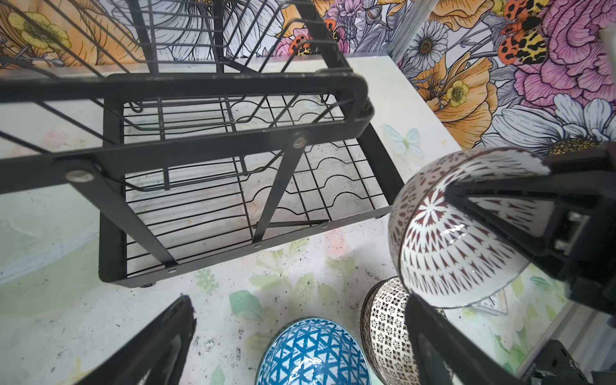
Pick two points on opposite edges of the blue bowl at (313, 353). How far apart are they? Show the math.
Real size ≈ 9.9 cm
Edge pixels: (267, 351), (361, 351)
Apparent size = 361 − 267 = 94 px
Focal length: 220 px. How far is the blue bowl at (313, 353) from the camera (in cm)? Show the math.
Depth = focal length × real size / apparent size = 220 × 9.9 / 94 = 23.2 cm
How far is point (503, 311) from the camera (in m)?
0.349
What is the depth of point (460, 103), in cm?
60.8
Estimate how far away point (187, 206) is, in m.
0.324
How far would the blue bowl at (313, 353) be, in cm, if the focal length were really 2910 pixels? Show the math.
Depth = focal length × real size / apparent size = 2910 × 9.9 / 94 = 306.5 cm
